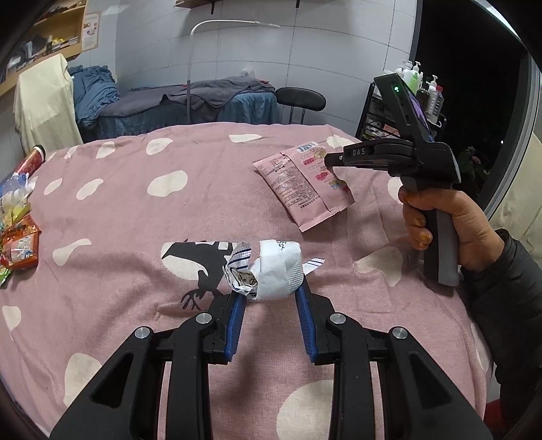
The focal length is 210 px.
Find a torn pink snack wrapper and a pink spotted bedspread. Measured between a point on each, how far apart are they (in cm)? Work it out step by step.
Torn pink snack wrapper: at (309, 190), depth ~ 25.9 cm
Pink spotted bedspread: at (117, 205), depth ~ 25.4 cm
Offset in the image plane ~ 28.4 cm
Depth offset = 25.9 - 25.4 = 0.5 cm
Total distance = sqrt(offset in the image plane**2 + depth offset**2) = sqrt(28.4**2 + 0.5**2) = 28.4 cm
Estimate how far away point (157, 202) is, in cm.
25.9
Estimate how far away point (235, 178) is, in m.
0.299
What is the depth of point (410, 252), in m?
0.213
